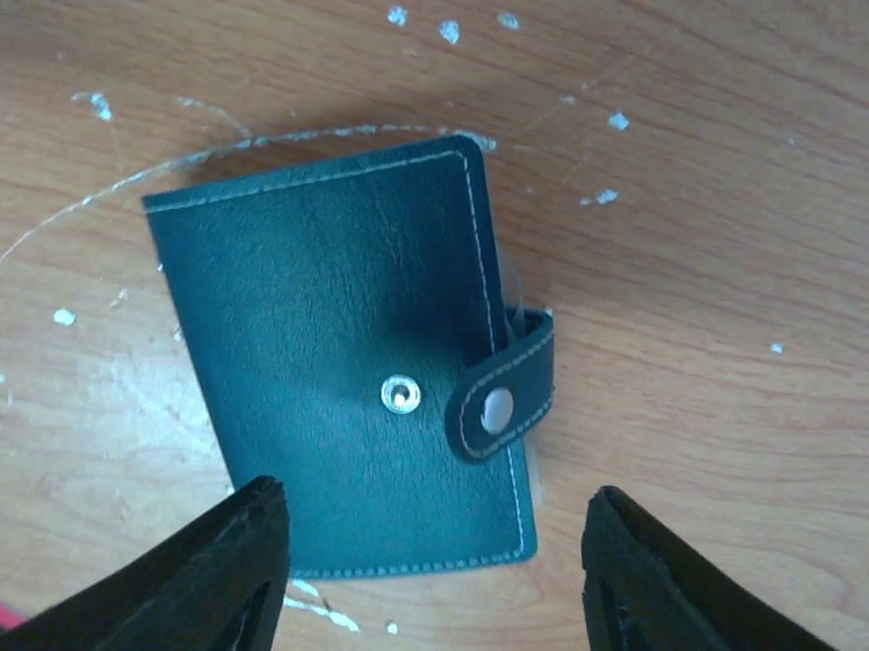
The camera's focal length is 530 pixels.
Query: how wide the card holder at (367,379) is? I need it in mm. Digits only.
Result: 83
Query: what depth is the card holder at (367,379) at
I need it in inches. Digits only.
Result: 4.5
